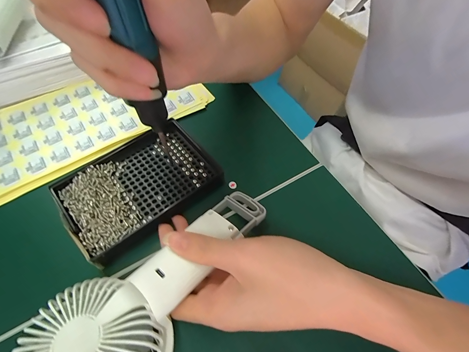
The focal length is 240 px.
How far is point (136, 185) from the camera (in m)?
0.223
